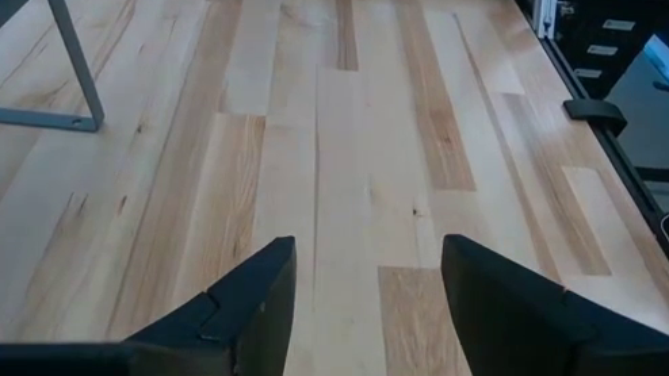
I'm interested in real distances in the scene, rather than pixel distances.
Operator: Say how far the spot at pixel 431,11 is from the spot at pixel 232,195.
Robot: I'd say 37.3 centimeters.
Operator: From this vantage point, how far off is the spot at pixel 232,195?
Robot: 33.0 centimeters from the camera.
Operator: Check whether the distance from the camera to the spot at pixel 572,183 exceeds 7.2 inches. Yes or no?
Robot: Yes
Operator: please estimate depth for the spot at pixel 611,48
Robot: Roughly 65.3 centimeters from the viewpoint.
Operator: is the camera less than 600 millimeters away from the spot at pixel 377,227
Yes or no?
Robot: Yes
